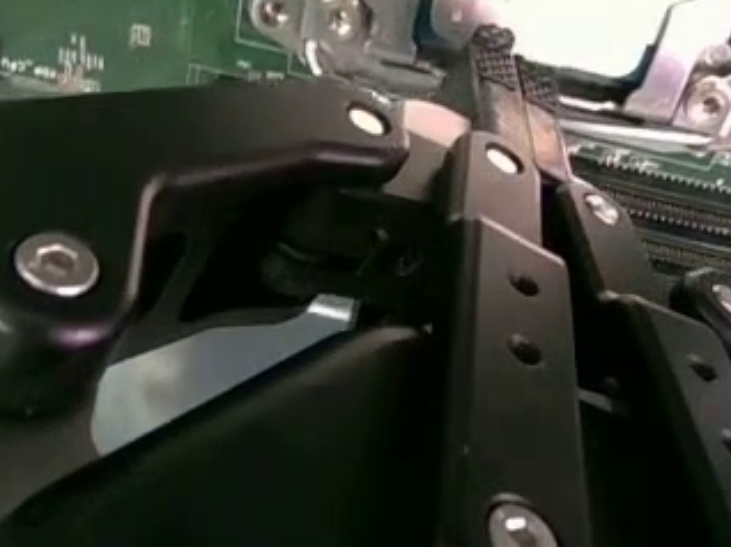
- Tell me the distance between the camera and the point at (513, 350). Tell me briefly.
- It's roughly 8.4cm from the lens.
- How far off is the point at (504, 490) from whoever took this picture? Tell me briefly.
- It's roughly 6.8cm from the lens.
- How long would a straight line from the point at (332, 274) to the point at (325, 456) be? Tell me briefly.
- Approximately 3.8cm.
